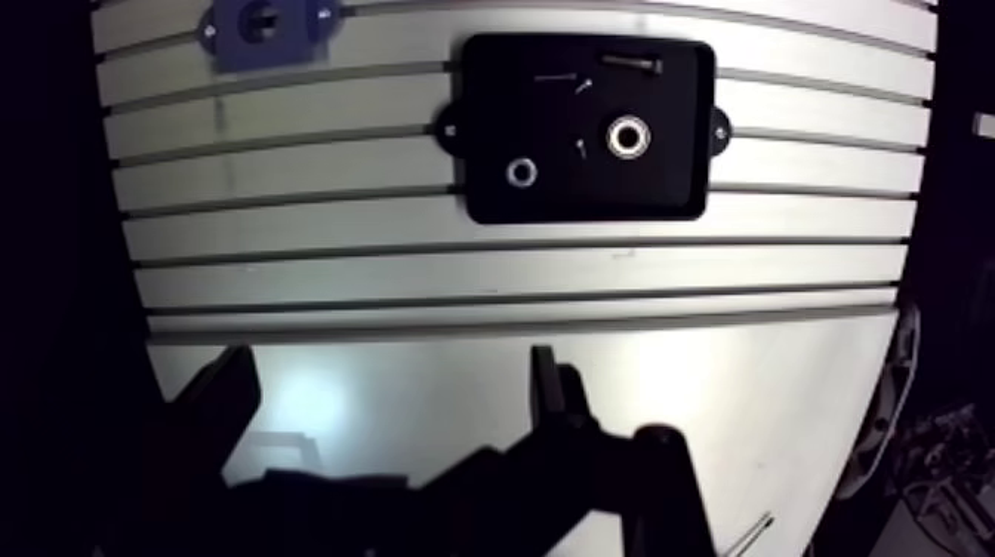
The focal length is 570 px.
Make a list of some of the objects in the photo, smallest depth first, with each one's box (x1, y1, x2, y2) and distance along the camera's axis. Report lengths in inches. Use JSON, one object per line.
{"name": "metal bolt", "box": [600, 55, 663, 76], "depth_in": 15.8}
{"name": "black plastic tray", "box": [456, 34, 715, 224], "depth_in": 16.7}
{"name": "metal nut", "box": [506, 157, 537, 190], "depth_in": 17.5}

